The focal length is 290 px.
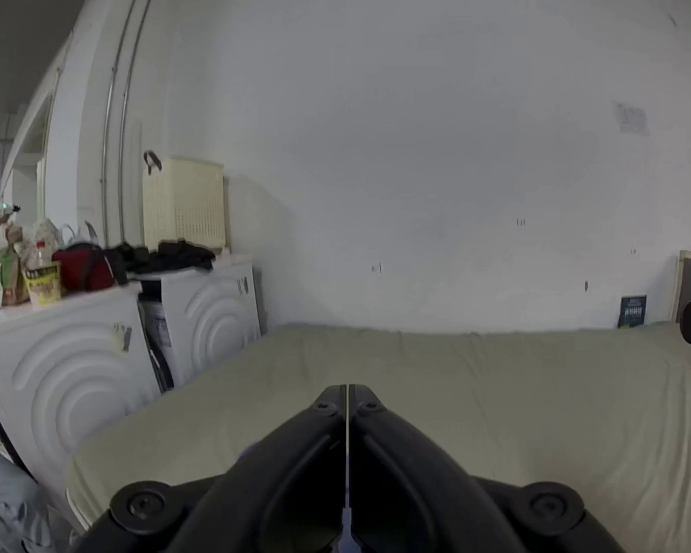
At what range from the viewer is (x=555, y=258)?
1.044 meters

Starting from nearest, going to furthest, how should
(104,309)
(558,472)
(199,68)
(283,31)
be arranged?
1. (558,472)
2. (104,309)
3. (283,31)
4. (199,68)

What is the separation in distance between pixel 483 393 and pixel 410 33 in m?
1.530

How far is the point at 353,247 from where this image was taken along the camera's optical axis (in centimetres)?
133.1

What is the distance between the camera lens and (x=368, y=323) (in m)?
1.376

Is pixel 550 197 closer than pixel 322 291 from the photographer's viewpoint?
Yes

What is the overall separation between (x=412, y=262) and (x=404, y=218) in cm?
19.9

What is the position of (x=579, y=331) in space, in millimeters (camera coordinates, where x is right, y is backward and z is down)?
(1020, -979, 254)

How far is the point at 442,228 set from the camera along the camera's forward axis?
1.185m

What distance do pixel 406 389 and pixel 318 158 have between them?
107.4cm

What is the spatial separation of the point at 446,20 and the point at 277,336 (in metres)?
1.712

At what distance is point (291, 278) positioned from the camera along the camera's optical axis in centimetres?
147.1

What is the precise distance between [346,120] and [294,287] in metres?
0.868

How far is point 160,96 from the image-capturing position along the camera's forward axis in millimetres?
1502

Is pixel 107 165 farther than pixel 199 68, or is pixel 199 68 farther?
pixel 199 68

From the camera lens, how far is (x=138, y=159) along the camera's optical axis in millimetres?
1452

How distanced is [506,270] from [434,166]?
55.0 centimetres

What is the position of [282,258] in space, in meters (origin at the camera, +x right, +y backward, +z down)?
(-0.328, -1.463, -0.093)

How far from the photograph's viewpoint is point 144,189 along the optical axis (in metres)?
1.146

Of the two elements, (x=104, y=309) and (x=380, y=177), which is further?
(x=380, y=177)

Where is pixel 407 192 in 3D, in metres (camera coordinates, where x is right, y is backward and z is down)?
(0.271, -1.205, -0.367)

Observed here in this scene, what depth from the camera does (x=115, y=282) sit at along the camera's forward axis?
70.3 centimetres

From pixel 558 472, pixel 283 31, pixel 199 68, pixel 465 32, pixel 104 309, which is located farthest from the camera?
pixel 199 68
